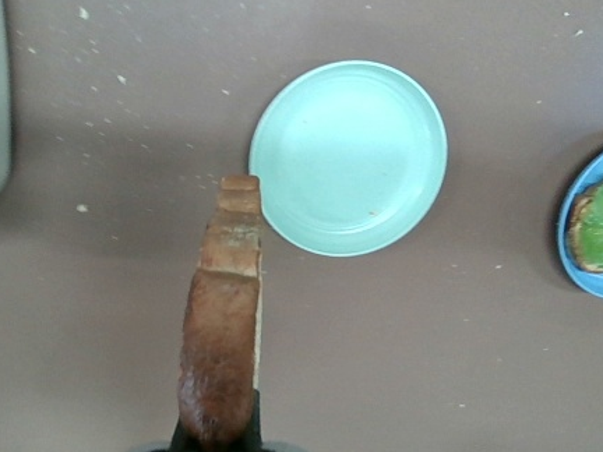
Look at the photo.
<question>If you measured straight from the spot at (538, 342) to the spot at (397, 244) with a ruler, what would you get?</question>
<answer>23.7 cm</answer>
<question>What's the distance from my viewpoint to the spot at (169, 187)?</question>
<answer>53.7 cm</answer>
<question>From the camera, how far is the spot at (56, 193)?</question>
<answer>51.6 cm</answer>
